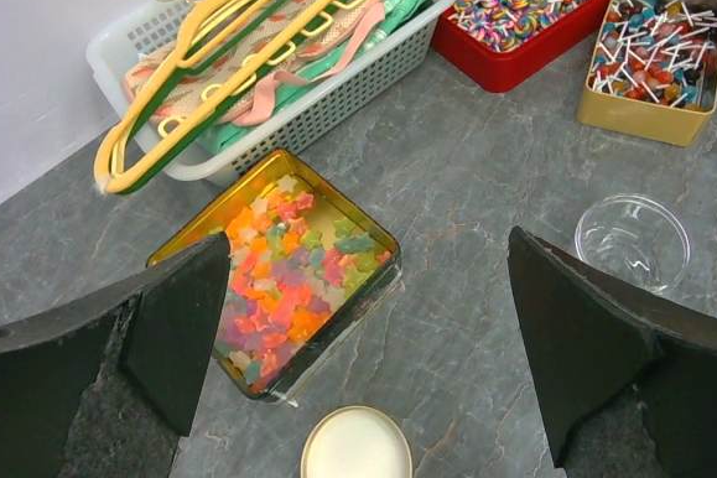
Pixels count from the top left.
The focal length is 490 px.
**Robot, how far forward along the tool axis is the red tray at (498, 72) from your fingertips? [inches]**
13.4 inches.

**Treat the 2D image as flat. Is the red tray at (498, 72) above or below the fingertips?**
Above.

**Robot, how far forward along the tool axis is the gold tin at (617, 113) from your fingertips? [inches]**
10.9 inches.

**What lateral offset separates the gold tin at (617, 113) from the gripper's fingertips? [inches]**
Right: 9.6 inches.

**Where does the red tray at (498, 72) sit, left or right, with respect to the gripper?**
Right.

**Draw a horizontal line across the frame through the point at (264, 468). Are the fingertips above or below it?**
Above.

